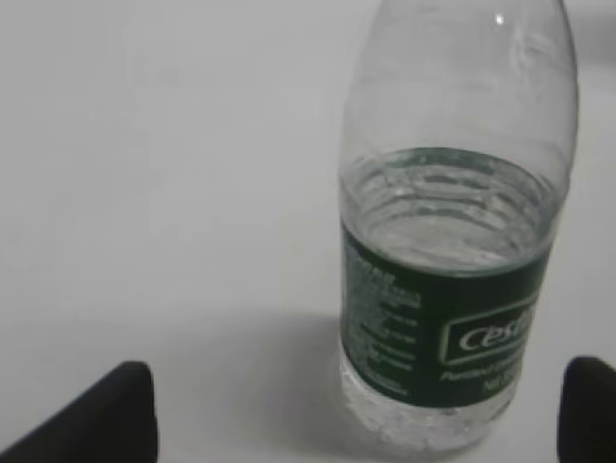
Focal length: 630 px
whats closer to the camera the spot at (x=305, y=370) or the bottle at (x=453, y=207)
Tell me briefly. The bottle at (x=453, y=207) is the nearer one.
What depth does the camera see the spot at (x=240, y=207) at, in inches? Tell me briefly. 11.6 inches, roughly.
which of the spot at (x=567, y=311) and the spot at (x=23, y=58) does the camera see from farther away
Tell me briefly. The spot at (x=23, y=58) is more distant.
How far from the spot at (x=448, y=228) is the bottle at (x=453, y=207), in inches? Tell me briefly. It comes to 0.2 inches.
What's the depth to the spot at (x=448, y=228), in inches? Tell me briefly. The spot at (x=448, y=228) sits about 5.7 inches away.
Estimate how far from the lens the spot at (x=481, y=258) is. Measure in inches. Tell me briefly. The depth is 5.8 inches.
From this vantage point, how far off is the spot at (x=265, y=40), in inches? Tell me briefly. Roughly 17.5 inches from the viewpoint.
